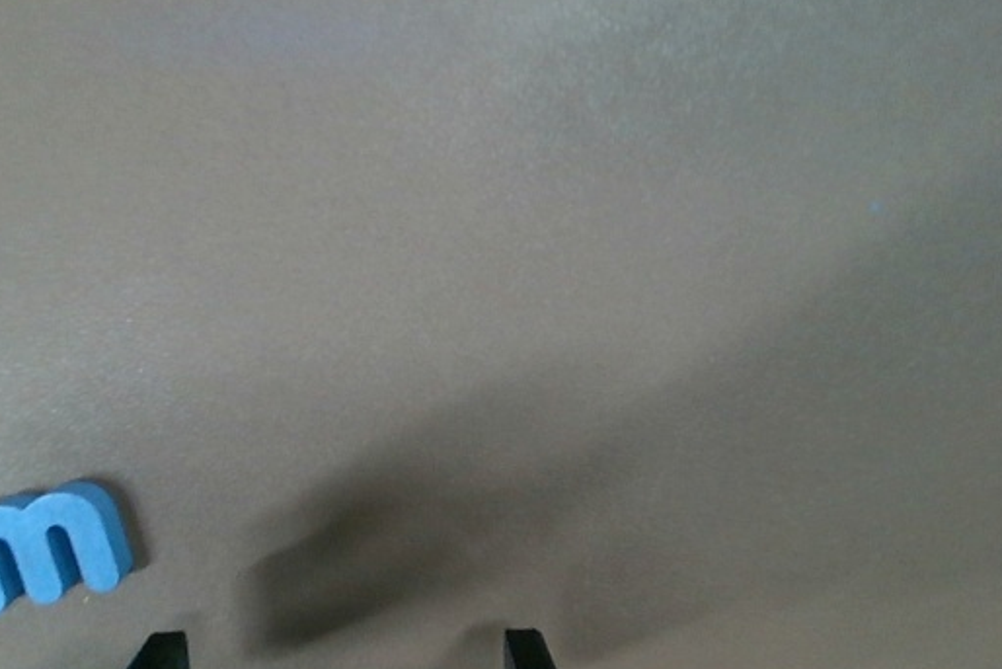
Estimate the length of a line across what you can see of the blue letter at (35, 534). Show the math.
True size ≈ 2.4 cm
Endpoints: (26, 495), (51, 601)
Apparent size = √((51 - 26)² + (601 - 495)²) = 109 px
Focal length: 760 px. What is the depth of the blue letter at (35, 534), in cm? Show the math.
Depth = focal length · true size / apparent size = 760 · 2.4 / 109 = 16.7 cm
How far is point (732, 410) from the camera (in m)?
0.156
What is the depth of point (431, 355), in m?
0.158
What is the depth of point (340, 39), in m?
0.149
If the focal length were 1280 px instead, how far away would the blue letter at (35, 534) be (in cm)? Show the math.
Depth = focal length · true size / apparent size = 1280 · 2.4 / 109 = 28.2 cm
